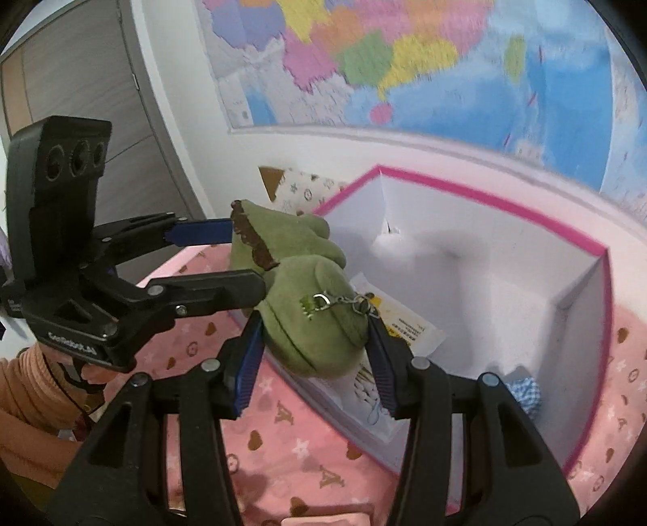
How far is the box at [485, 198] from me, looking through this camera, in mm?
198 mm

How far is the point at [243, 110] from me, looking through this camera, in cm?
46.4 cm

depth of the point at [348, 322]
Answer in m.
0.101 m

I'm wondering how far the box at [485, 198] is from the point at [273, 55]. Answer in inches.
14.5 in

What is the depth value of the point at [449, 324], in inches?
9.2 in

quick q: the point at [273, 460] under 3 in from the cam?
no

